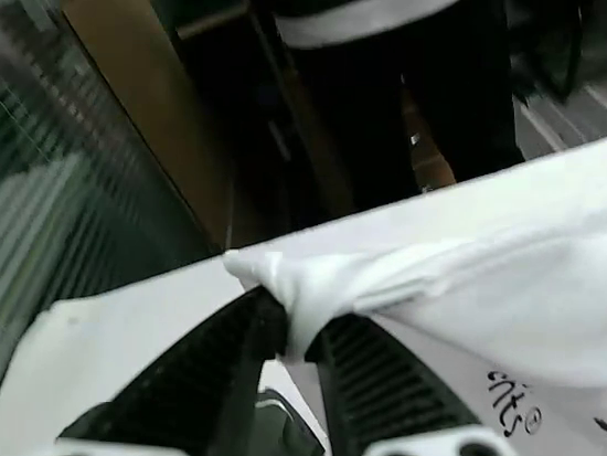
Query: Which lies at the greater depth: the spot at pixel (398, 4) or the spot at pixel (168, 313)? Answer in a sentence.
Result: Of the pair the spot at pixel (398, 4) and the spot at pixel (168, 313), the one farther out is the spot at pixel (398, 4).
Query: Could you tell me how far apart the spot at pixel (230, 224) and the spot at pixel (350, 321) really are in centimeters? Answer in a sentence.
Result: The segment joining the spot at pixel (230, 224) and the spot at pixel (350, 321) has a length of 131.6 cm.
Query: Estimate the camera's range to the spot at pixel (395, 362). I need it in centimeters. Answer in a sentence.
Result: The spot at pixel (395, 362) sits 9.9 cm from the camera.
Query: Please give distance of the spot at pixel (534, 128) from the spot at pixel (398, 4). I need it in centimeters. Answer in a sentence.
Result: A string stretched from the spot at pixel (534, 128) to the spot at pixel (398, 4) would measure 113.2 cm.
